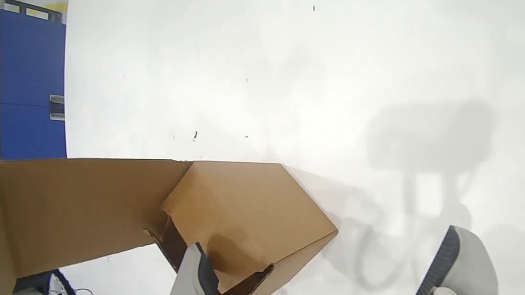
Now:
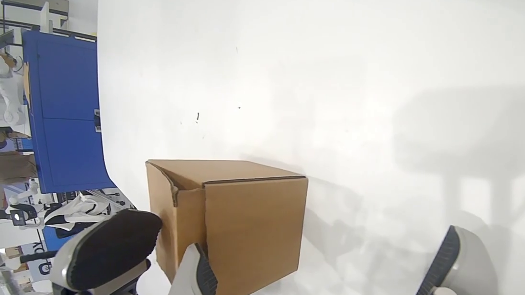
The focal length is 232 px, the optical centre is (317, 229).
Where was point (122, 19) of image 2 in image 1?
[100, 11]
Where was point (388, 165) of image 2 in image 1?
[392, 212]
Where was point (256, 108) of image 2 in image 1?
[263, 139]
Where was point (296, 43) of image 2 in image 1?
[310, 88]
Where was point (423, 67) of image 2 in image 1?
[428, 137]
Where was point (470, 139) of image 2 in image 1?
[462, 202]
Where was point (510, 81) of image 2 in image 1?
[497, 161]
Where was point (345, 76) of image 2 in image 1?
[357, 130]
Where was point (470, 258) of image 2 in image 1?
on the gripper
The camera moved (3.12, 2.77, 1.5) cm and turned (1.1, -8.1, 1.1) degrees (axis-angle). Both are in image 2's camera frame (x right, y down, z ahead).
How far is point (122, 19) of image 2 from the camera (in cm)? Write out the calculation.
In image 1: (100, 11)
Lens distortion: too large to triangulate
Estimated depth ≈ 33.6 cm
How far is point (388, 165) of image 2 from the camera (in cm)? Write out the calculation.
In image 1: (392, 212)
Lens distortion: small
Without the rotation = (392, 212) rotated by (-1.1, 8.1, -1.1) degrees = (430, 214)
Disparity in y = 214 - 165 = 49 px
Pixels from centre = 214 - 229 = -15 px
Depth = (focal length · move down - pixels from centre · move ahead) / disparity = (232 · 2.77 - (-15) · 1.5) / 49 = (642.64 - (-22.5)) / 49 = 665.14 / 49 = 13.6 cm
